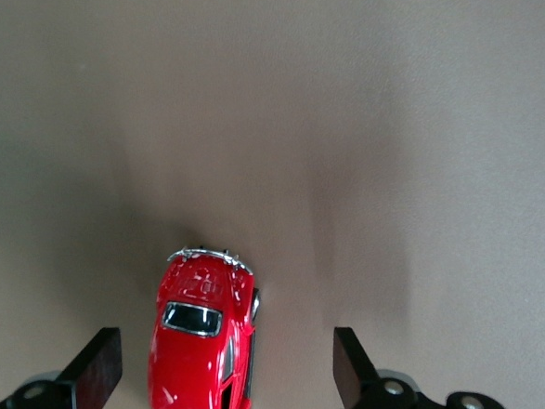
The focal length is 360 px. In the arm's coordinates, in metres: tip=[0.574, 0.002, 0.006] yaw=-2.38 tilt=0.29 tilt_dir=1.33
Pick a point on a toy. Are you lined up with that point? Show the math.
Toy: pixel (201, 356)
Going straight down, the gripper lands at: (228, 334)
Gap right in the picture ≈ -0.001 m
Gap up in the picture ≈ 0.011 m, ignoring height (the point only appears below the landing spot because of the viewpoint)
Picture right, in the arm's axes = (cos(yaw), sin(yaw)) = (cos(-2.38), sin(-2.38)) = (-0.724, -0.690)
Picture up, in the arm's axes = (-sin(yaw), cos(yaw)) = (0.690, -0.724)
Move = gap right × picture right + gap up × picture up = -0.001 × (-0.724, -0.690) + 0.011 × (0.690, -0.724) = (0.008, -0.007) m
Target = tip + move = (0.574, 0.002) + (0.008, -0.007) = (0.582, -0.005) m
Distance to move = √(0.008² + (-0.007)²) = 0.011 m
Lined up (within 0.02 m)? 0.011 < 0.02, so yes
